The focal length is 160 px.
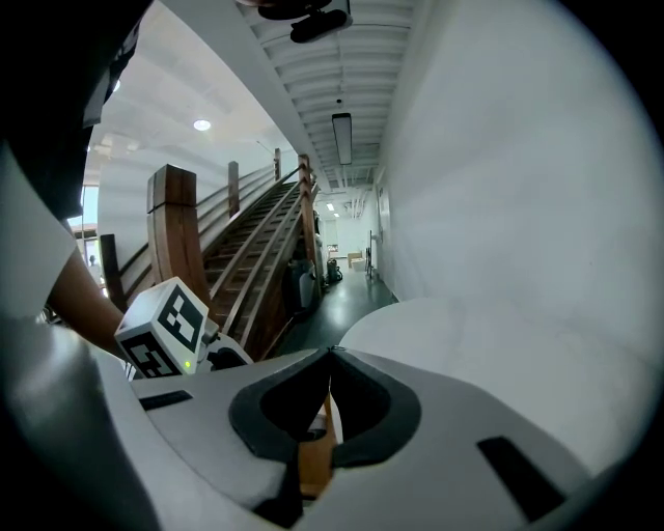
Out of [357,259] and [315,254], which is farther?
[357,259]

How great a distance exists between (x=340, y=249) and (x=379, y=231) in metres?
1.164

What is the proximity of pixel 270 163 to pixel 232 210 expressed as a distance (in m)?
2.571

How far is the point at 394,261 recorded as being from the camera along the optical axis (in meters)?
2.332

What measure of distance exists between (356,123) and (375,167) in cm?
123.5

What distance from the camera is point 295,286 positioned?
1.916 meters

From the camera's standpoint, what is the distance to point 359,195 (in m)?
3.676

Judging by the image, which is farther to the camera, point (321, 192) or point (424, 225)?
point (321, 192)

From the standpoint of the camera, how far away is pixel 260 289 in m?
1.415

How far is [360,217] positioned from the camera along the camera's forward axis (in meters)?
3.943

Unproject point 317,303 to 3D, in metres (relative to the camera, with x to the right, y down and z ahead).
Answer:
(-0.242, 0.613, 2.601)

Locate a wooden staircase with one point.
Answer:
(259, 249)

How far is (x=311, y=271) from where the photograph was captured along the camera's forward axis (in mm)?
2163

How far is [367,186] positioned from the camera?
138.00 inches

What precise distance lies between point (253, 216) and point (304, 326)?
2.394 m

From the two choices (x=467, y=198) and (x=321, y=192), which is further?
(x=321, y=192)

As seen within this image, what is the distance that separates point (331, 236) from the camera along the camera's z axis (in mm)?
4061

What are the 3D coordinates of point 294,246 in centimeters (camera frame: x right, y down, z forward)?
(-54.5, -29.9, 218.6)
